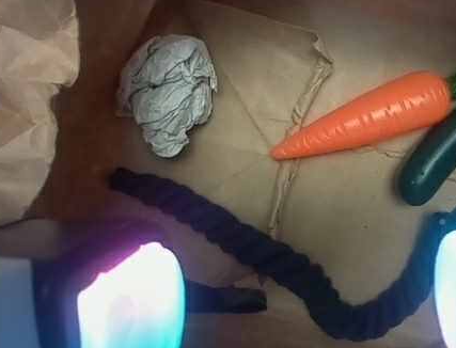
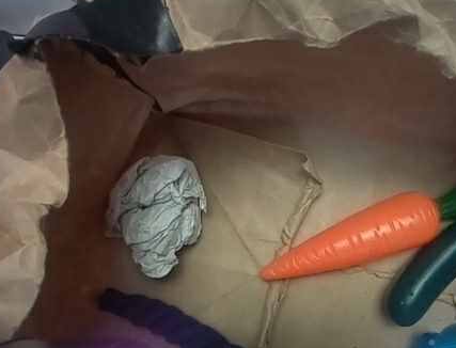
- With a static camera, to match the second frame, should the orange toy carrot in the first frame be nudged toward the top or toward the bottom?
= toward the bottom
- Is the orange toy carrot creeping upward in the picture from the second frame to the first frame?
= yes
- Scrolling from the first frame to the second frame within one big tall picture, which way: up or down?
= up
